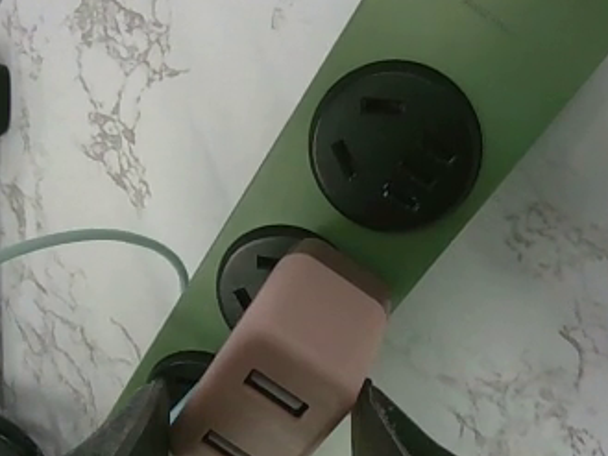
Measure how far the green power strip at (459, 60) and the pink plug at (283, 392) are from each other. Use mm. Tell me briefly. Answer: Looks like 72 mm.
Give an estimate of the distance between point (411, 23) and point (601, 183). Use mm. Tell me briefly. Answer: Just about 58 mm.
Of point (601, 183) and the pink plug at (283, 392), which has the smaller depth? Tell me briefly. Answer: Looks like the pink plug at (283, 392).
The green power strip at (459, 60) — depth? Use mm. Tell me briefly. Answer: Around 144 mm.
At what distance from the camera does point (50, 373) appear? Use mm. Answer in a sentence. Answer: The depth is 316 mm.
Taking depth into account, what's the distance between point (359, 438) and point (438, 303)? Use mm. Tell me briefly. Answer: Roughly 69 mm.
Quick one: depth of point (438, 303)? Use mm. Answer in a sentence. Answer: Its depth is about 191 mm.
